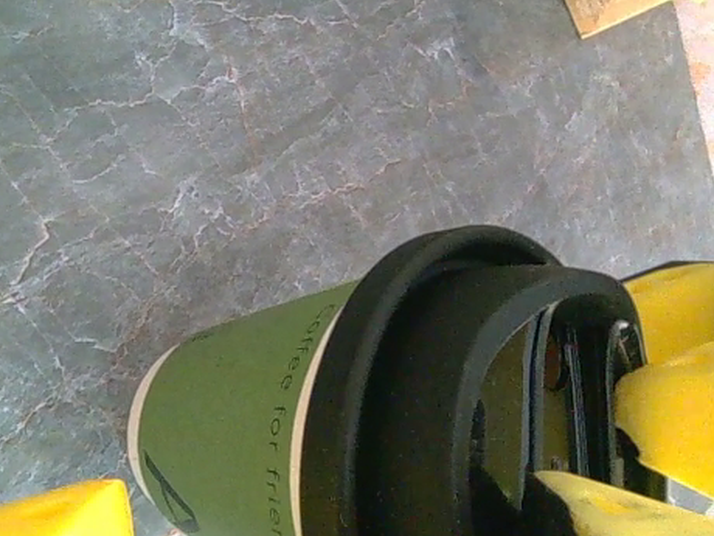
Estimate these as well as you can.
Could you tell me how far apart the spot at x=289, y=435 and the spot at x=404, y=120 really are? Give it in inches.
8.1
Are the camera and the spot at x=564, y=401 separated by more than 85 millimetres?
Yes.
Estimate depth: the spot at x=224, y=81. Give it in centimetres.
21.4
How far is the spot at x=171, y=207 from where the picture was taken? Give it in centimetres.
19.3
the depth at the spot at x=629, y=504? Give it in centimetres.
8.0
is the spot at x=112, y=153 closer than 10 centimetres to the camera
No.
